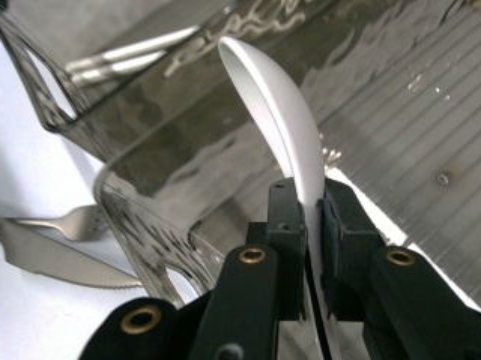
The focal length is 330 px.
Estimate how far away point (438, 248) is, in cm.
16.0
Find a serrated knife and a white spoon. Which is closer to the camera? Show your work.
Serrated knife: pixel (36, 254), depth ~ 18.3 cm
White spoon: pixel (271, 96), depth ~ 9.4 cm
Depths: 9.4 < 18.3
Closer: white spoon
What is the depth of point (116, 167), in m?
0.123
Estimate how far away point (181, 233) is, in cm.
18.3
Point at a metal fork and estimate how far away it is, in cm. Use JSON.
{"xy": [81, 224], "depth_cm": 20.3}
